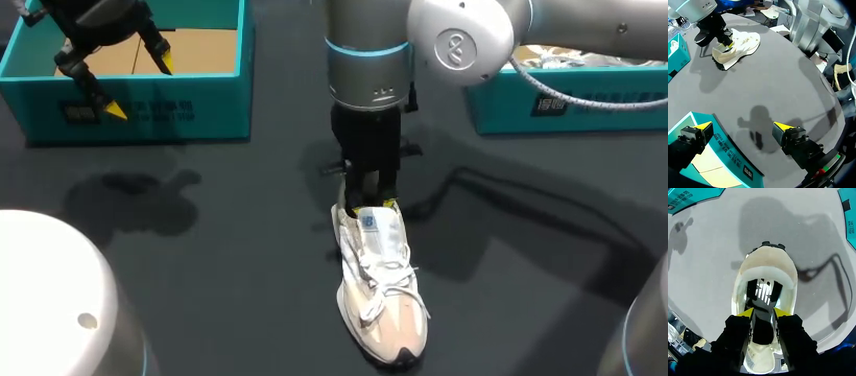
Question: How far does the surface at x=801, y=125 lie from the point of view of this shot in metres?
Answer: Looks like 0.320m.

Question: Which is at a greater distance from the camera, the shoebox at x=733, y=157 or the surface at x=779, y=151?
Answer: The surface at x=779, y=151 lies farther out.

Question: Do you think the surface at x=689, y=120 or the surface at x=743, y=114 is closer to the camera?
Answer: The closer one is the surface at x=689, y=120.

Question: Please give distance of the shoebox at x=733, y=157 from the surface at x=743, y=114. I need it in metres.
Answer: About 0.167m.

